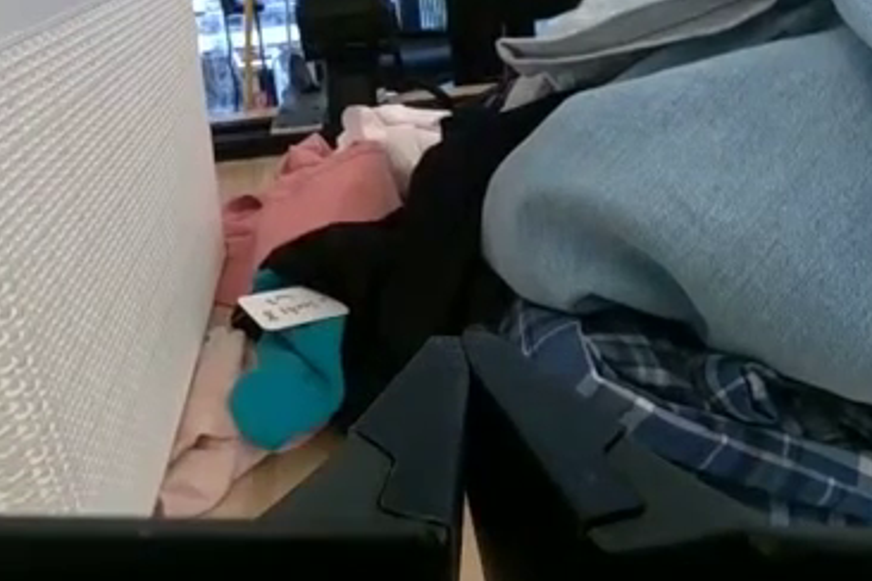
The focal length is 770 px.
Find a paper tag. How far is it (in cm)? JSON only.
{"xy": [289, 305], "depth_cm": 41.8}
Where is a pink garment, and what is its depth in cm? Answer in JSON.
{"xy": [332, 186], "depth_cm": 49.5}
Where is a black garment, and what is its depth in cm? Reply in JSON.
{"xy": [401, 267], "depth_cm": 40.9}
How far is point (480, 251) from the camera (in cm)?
37.7
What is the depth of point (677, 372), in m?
0.292
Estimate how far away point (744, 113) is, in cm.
28.4
